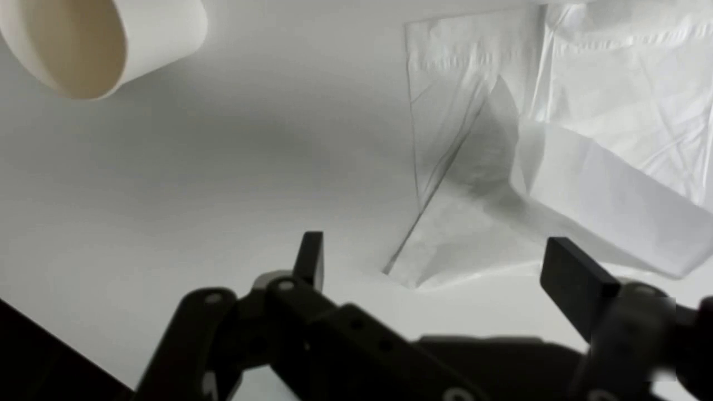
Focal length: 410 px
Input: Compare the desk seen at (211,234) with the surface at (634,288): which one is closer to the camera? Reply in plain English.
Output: From the camera's viewpoint, the closer of the desk seen at (211,234) and the surface at (634,288) is the surface at (634,288).
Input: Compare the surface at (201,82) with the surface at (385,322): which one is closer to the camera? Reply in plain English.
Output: From the camera's viewpoint, the closer of the surface at (201,82) and the surface at (385,322) is the surface at (201,82).
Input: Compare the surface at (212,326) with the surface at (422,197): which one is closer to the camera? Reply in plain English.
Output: From the camera's viewpoint, the closer of the surface at (212,326) and the surface at (422,197) is the surface at (212,326).
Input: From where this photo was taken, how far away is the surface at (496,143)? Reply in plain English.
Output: From the lens, the surface at (496,143) is about 31.4cm away.
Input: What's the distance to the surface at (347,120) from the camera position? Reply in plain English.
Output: From the lens, the surface at (347,120) is about 33.5cm away.
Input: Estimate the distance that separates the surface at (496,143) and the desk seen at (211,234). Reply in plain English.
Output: The surface at (496,143) and the desk seen at (211,234) are 28.9cm apart.
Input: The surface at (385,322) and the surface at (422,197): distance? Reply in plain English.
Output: The surface at (422,197) lies at a distance from the surface at (385,322) of about 14.7cm.
